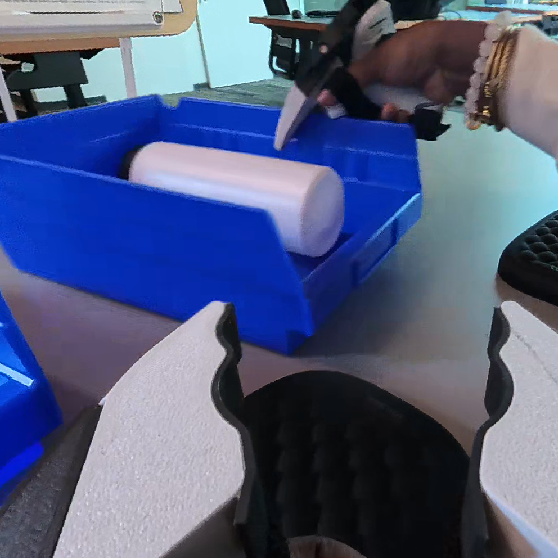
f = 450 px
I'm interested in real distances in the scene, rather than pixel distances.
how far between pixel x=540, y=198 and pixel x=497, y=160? Around 6.1 in.
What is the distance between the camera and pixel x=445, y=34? Around 13.9 in.
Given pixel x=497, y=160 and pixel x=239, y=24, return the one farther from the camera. Pixel x=239, y=24.
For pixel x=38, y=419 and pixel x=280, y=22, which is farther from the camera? Pixel x=280, y=22.
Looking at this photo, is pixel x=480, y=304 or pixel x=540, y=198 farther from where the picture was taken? Pixel x=540, y=198.
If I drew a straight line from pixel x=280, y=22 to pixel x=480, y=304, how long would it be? Around 108.1 in.
